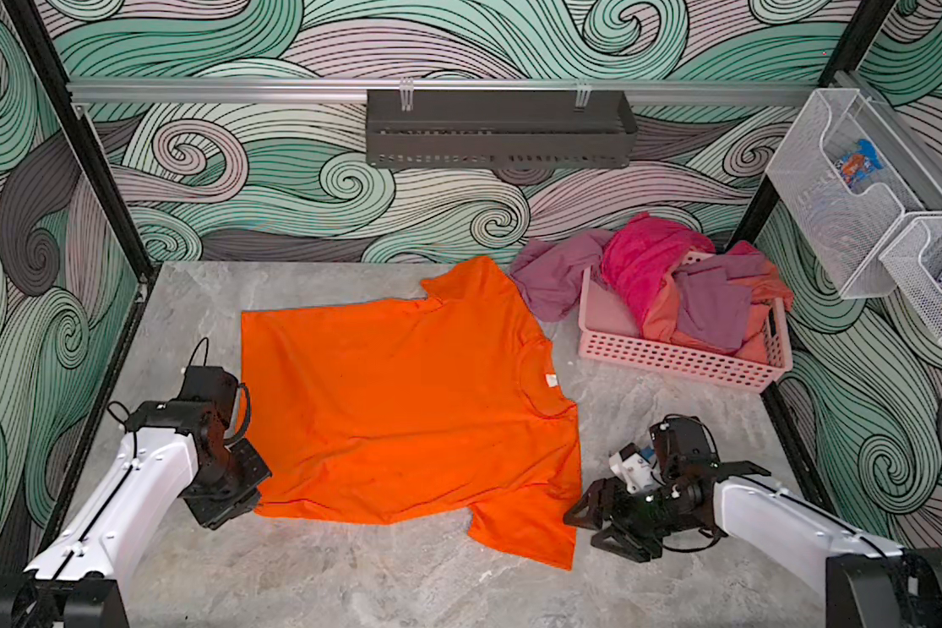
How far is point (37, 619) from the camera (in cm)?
44.2
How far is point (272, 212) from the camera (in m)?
1.189
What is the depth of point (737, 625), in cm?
81.1
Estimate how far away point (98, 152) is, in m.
1.062
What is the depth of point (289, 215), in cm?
119.4
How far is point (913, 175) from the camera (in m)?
0.793
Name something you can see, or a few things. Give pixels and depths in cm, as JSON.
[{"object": "magenta pink t-shirt", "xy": [641, 256], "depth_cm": 108.9}, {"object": "coral salmon t-shirt", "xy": [767, 292], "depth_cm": 108.7}, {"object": "red blue small item", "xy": [863, 163], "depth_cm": 84.1}]
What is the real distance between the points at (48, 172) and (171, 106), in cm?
21.7
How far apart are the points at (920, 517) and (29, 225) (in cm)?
131.2
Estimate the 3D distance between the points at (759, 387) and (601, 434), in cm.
29.0
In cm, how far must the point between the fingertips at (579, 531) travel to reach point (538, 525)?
6.0
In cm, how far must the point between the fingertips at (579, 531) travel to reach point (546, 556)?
6.0
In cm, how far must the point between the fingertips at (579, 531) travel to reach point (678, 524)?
16.6
